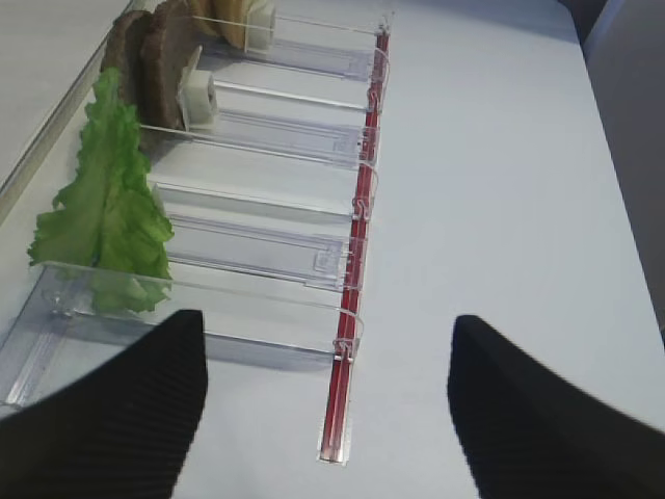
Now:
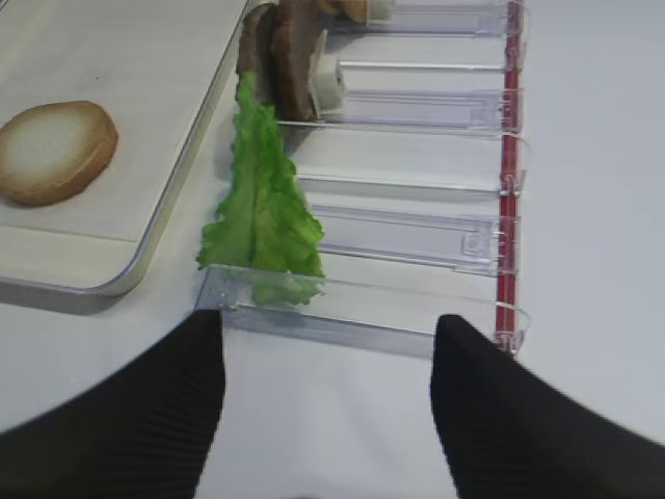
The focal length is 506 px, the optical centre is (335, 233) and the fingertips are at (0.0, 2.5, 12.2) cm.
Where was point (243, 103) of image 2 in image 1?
[100, 94]
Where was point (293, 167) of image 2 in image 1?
[147, 165]
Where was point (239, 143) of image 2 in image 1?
[90, 132]
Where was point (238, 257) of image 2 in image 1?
[79, 257]
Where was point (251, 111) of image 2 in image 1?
[109, 104]
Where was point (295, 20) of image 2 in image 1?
[168, 30]
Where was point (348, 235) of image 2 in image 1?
[205, 246]
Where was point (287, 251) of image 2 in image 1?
[134, 253]
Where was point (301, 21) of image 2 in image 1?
[176, 34]
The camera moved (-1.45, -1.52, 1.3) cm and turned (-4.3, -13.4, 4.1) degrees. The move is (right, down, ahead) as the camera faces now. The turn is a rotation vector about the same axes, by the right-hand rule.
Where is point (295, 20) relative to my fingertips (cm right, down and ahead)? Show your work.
Same point in image 1: (168, 30)
Lens distortion: small
Without the rotation = (168, 30) rotated by (4.3, 13.4, -4.1) degrees = (274, 4)
Shift in x = 274 − 295 = -21 px
Pixels from centre = 274 − 335 = -61 px
Depth = (focal length × move right − pixels from centre × move ahead) ÷ shift = (506 × (-1.45) − (-61) × 1.3) ÷ (-21) = (-733.7 − (-79.3)) ÷ (-21) = -654.4 ÷ (-21) = 31.2 cm
Right of the camera = (x − centre x) × depth ÷ focal length = (295 − 335) × 31.2 ÷ 506 = -2.5 cm
Down from the camera = (y − centre y) × depth ÷ focal length = (20 − 233) × 31.2 ÷ 506 = -13.1 cm
Offset = (right, down, depth) − fingertips = (-2.5, -13.1, 31.2) − (0.0, 2.5, 12.2) = (-2.5, -15.6, 19.0) cm
Is that point where the fingertips would close? no
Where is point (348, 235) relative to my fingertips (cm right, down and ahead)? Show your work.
Same point in image 1: (205, 246)
Lens distortion: small
Without the rotation = (205, 246) rotated by (4.3, 13.4, -4.1) degrees = (326, 213)
Shift in x = 326 − 348 = -22 px
Pixels from centre = 326 − 335 = -9 px
Depth = (focal length × move right − pixels from centre × move ahead) ÷ shift = (506 × (-1.45) − (-9) × 1.3) ÷ (-22) = (-733.7 − (-11.7)) ÷ (-22) = -722 ÷ (-22) = 32.8 cm
Right of the camera = (x − centre x) × depth ÷ focal length = (348 − 335) × 32.8 ÷ 506 = 0.8 cm
Down from the camera = (y − centre y) × depth ÷ focal length = (235 − 233) × 32.8 ÷ 506 = 0.1 cm
Offset = (right, down, depth) − fingertips = (0.8, 0.1, 32.8) − (0.0, 2.5, 12.2) = (0.8, -2.4, 20.6) cm
Is that point where the fingertips would close? no
